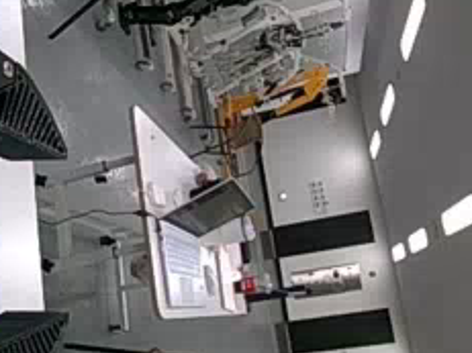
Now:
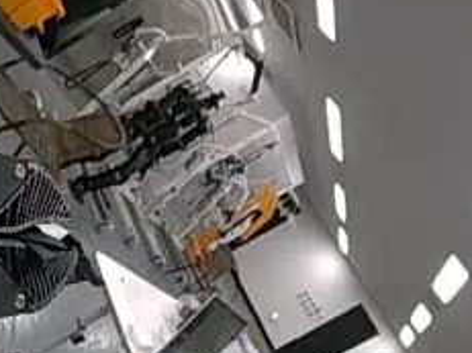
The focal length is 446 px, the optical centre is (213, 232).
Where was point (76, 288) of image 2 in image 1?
[104, 122]
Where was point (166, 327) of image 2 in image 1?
[180, 191]
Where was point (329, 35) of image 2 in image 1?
out of view
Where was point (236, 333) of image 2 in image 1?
[240, 213]
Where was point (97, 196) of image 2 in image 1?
[144, 31]
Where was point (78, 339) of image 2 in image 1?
[101, 179]
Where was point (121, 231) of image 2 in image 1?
[159, 74]
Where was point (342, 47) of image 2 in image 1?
out of view
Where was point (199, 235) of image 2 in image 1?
[235, 98]
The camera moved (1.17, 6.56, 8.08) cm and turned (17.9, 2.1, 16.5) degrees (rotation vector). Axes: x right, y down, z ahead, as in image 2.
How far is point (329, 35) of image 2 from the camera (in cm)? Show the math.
Match in image 1: out of view, so can't triangulate
Depth ≈ 448.7 cm
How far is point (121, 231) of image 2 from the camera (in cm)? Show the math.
Match in image 1: (159, 74)
Lens distortion: small
Without the rotation = (159, 74) rotated by (-17.9, -2.1, -16.5) degrees = (124, 240)
Shift in y = 240 - 231 = 9 px, too small to triangulate
Depth ≈ 403.2 cm
